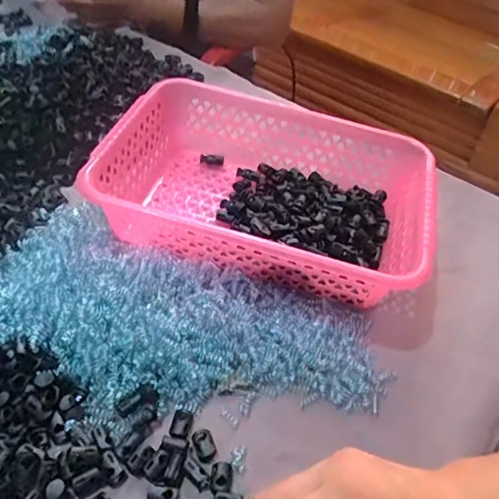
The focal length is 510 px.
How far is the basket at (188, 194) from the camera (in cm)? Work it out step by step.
Endpoints: (79, 169), (433, 266)
Real span ~ 36.5 cm
Apparent span = sqrt((433 - 79)**2 + (266 - 169)**2) = 367 px
Depth = focal length * real span / apparent span = 510 * 36.5 / 367 = 50.7 cm
